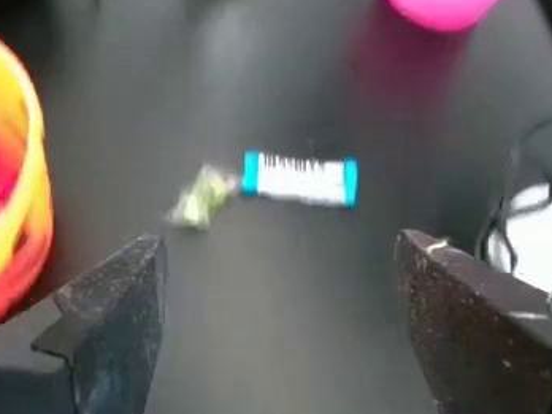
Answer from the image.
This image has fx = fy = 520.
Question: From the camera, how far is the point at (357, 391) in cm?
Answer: 36.3

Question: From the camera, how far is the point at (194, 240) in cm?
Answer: 38.3

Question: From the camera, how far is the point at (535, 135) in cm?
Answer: 49.7

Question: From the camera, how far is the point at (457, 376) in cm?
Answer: 8.7

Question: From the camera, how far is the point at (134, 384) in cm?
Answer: 8.2

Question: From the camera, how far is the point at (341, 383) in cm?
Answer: 36.2

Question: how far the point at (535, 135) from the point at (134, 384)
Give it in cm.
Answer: 50.0

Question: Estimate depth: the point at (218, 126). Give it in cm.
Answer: 43.1

